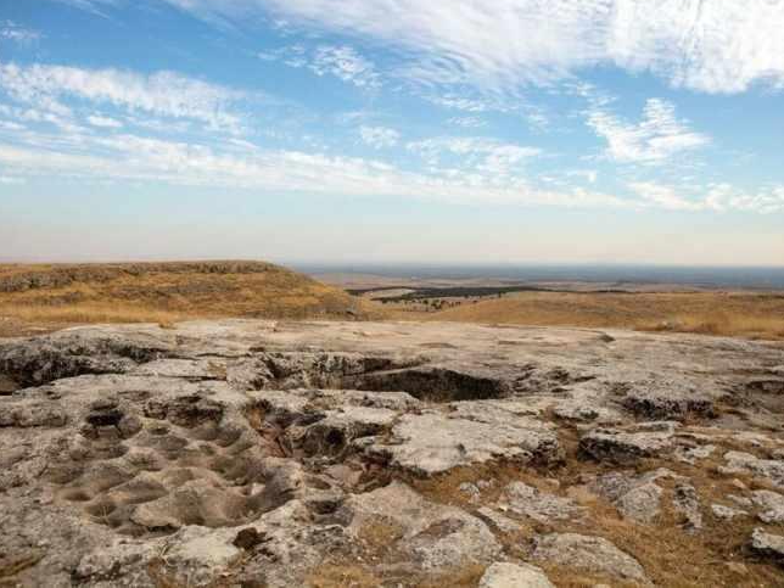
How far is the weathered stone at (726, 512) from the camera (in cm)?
549.2
